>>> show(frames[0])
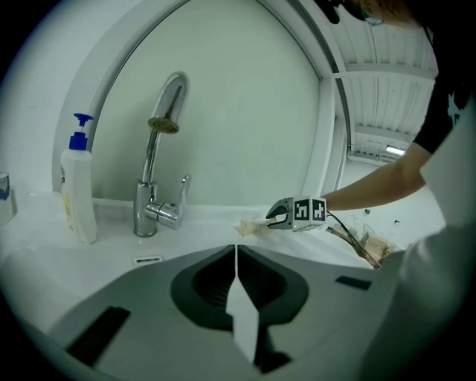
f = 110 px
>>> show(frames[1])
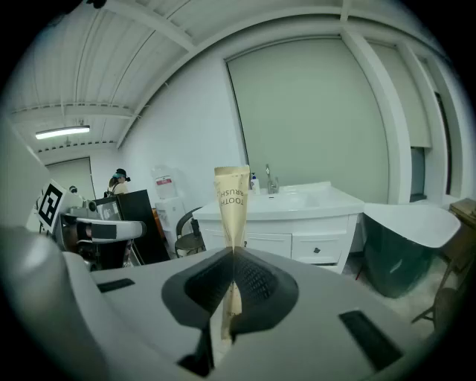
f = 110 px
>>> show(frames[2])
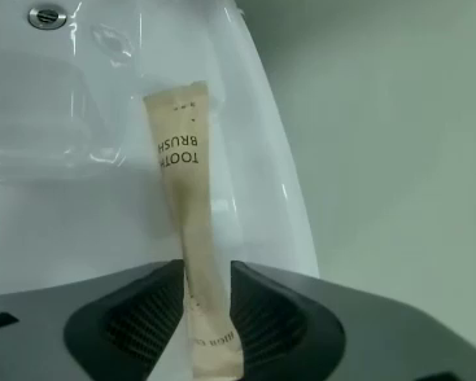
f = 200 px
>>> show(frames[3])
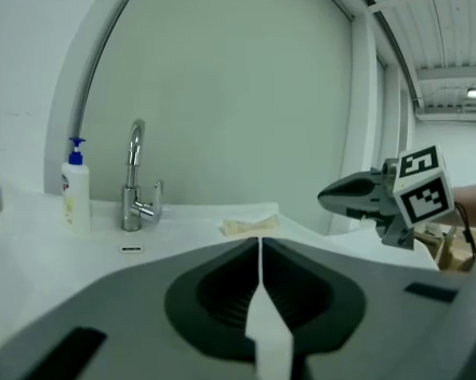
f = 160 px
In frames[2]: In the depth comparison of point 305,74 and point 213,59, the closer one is point 213,59.
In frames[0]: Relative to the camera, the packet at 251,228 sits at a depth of 35 cm.
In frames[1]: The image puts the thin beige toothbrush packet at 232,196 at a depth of 13 cm.
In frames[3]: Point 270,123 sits 73 cm from the camera.
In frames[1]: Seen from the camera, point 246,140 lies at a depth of 114 cm.
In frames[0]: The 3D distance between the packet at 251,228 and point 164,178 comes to 35 cm.
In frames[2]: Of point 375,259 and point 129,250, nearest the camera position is point 129,250.
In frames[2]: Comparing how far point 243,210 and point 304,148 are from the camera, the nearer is point 243,210.
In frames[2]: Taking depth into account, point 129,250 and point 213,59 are 22 cm apart.
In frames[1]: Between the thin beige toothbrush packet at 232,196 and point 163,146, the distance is 187 cm.
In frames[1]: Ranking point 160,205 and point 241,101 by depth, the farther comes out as point 160,205.
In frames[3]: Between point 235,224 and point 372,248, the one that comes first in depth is point 235,224.
